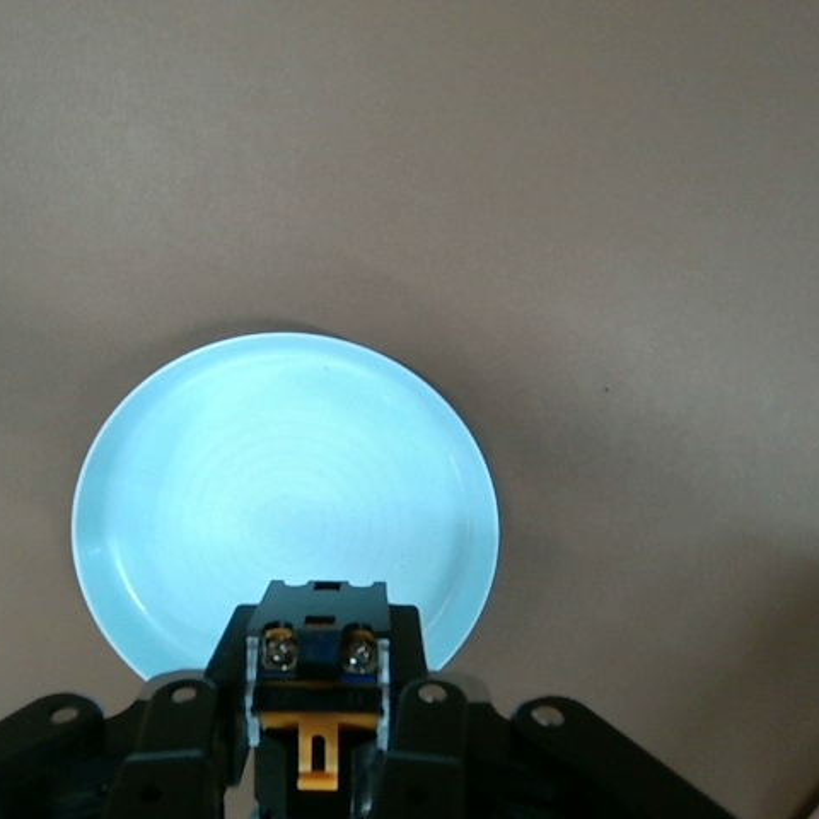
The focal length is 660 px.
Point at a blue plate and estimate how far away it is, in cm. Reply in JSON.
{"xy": [275, 456], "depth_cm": 29.5}
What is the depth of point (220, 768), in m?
0.11
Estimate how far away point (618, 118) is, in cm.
27.3
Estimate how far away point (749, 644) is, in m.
0.33
